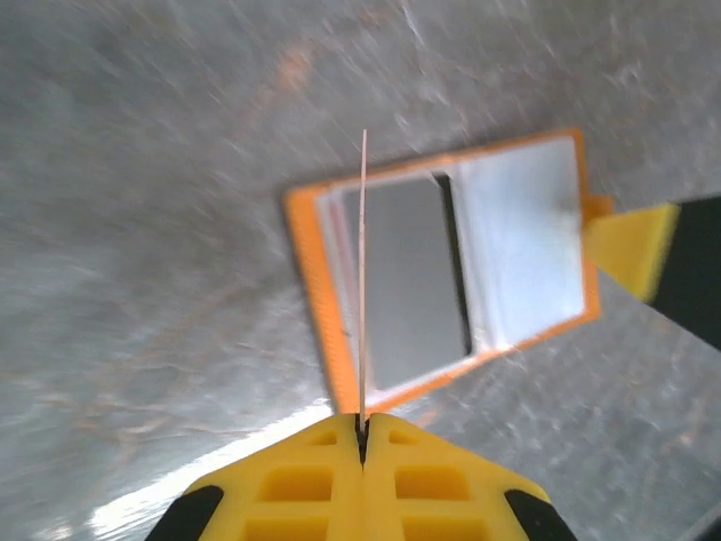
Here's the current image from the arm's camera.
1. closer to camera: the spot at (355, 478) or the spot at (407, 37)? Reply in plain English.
Of the spot at (355, 478) and the spot at (407, 37), the camera is closer to the spot at (355, 478).
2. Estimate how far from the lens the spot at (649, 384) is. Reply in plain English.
The spot at (649, 384) is at a depth of 0.298 m.
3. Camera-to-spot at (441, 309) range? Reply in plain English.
The camera's distance to the spot at (441, 309) comes out to 0.206 m.
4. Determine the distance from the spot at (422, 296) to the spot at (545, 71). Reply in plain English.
Straight-line distance, the spot at (422, 296) to the spot at (545, 71): 0.140 m.
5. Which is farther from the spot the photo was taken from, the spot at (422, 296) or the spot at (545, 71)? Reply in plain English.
As for the spot at (422, 296) and the spot at (545, 71), the farther away is the spot at (545, 71).
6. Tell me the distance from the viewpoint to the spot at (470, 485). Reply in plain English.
The spot at (470, 485) sits 0.064 m from the camera.
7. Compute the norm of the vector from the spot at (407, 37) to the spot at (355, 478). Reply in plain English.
Measured point to point, the spot at (407, 37) and the spot at (355, 478) are 0.190 m apart.
